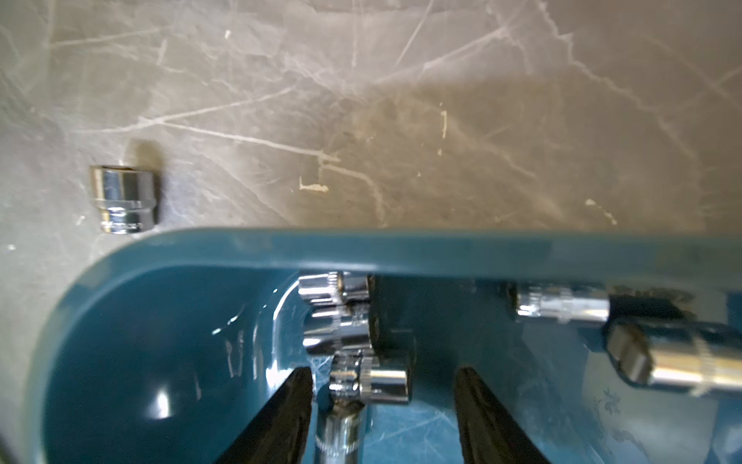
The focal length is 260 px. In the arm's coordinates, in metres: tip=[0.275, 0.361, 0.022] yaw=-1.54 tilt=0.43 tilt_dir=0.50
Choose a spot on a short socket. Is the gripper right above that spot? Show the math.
Short socket: at (371, 385)
Spot straight below the gripper: (377, 381)
Error right in the picture ≈ -0.001 m
Error up in the picture ≈ 0.002 m
Picture right, in the arm's axes = (cos(yaw), sin(yaw)) = (cos(-1.54), sin(-1.54)) = (0.031, -1.000)
Picture up, in the arm's axes = (-sin(yaw), cos(yaw)) = (1.000, 0.031)
Move = error right × picture right + error up × picture up = -0.001 × (0.031, -1.000) + 0.002 × (1.000, 0.031) = (0.002, 0.001) m
Goal = tip + move = (0.275, 0.361) + (0.002, 0.001) = (0.277, 0.362) m
Length of the move = √(0.002² + 0.001²) = 0.002 m
Lined up (within 0.02 m)? 0.002 < 0.02, so yes
